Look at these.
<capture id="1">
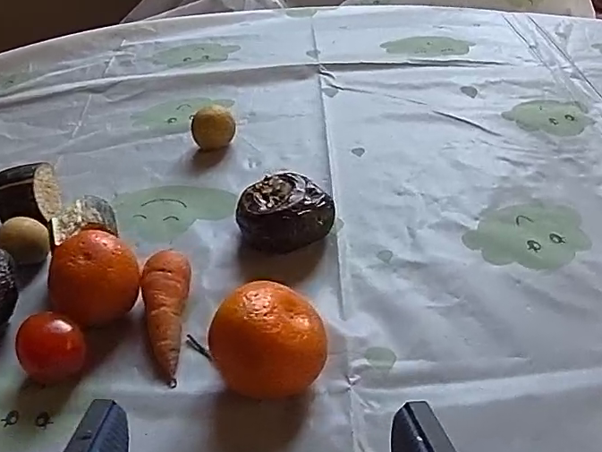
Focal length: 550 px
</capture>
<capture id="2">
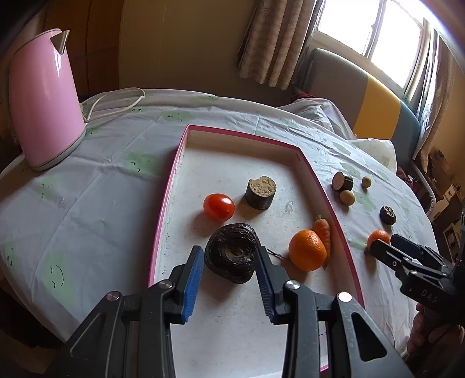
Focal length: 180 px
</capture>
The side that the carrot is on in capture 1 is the left.
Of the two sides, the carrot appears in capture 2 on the right.
